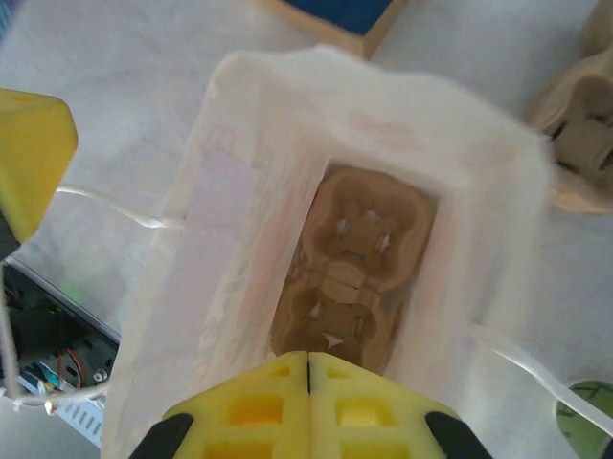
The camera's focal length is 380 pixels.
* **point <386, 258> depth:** 0.358 m.
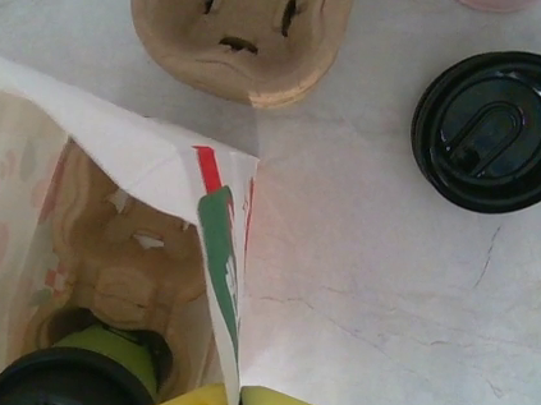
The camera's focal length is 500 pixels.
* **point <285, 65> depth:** 0.264 m.
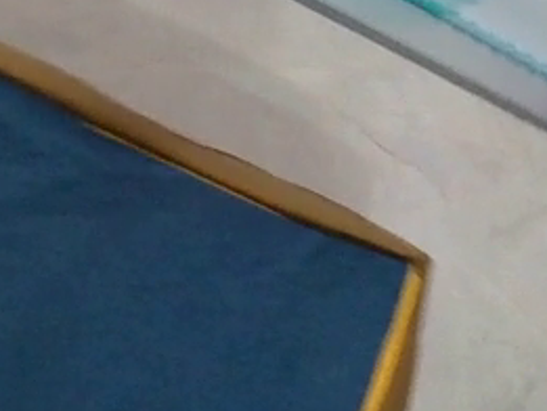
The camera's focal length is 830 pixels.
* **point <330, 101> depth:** 0.344 m.
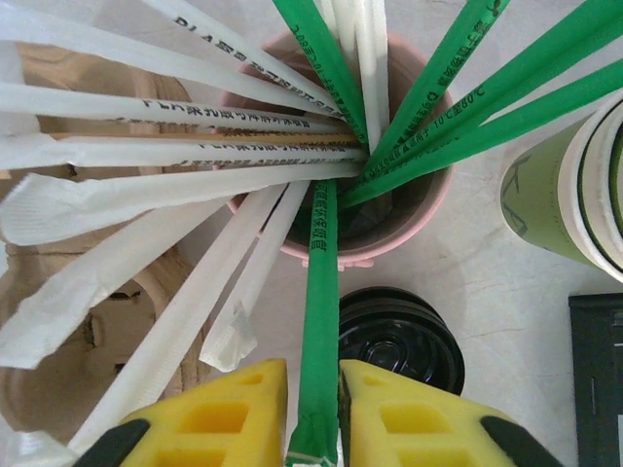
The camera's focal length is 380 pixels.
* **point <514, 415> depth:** 0.259 m.
